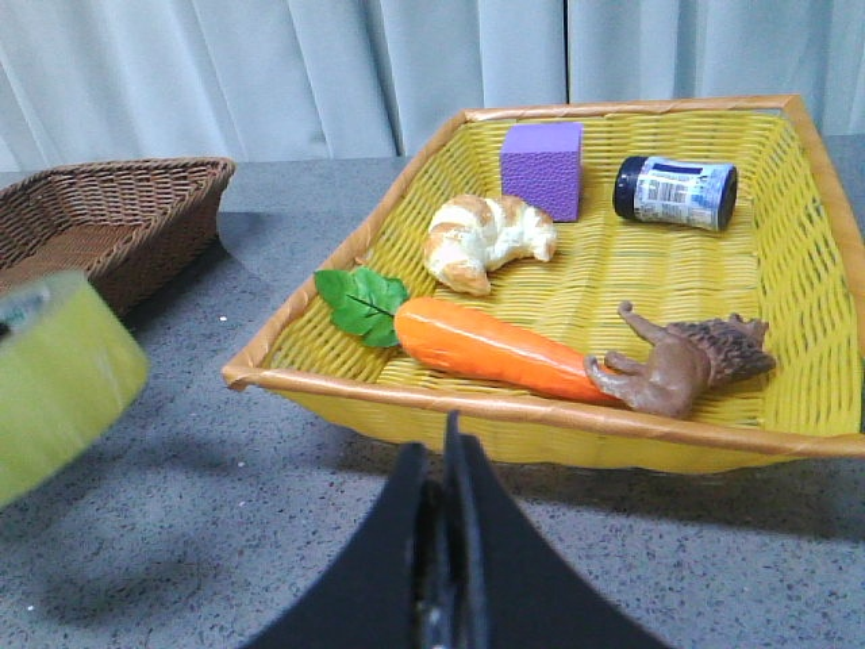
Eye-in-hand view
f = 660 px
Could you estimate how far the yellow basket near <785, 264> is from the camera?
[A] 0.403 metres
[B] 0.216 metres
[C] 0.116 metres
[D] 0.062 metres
A
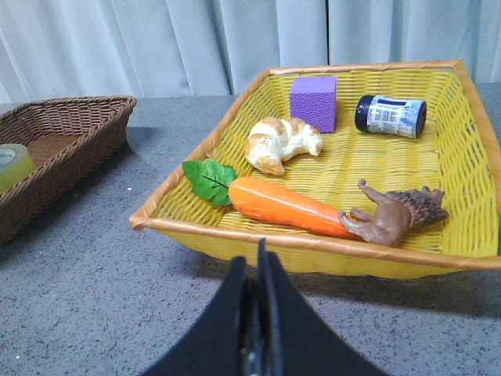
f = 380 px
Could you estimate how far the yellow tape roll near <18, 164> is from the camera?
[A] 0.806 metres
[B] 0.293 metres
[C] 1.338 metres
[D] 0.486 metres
D
